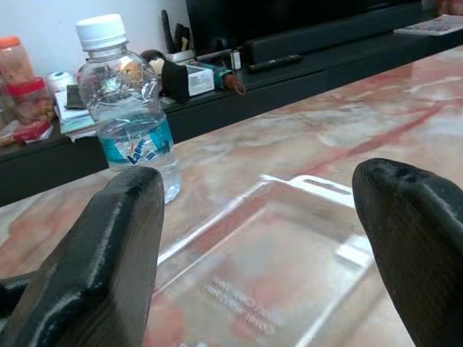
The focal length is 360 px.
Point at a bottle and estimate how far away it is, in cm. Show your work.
Position in the image: (119, 83)
Edge pixels: (93, 119), (159, 103)
Size in the image = √((159 - 93)² + (119 - 103)²) = 68 px
Actual size ≈ 4.6 cm
Depth = focal length × actual size / size in the image = 360 × 4.6 / 68 = 24.4 cm
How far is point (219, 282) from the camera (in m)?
0.202
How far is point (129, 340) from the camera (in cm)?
6.7
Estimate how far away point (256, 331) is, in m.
0.172
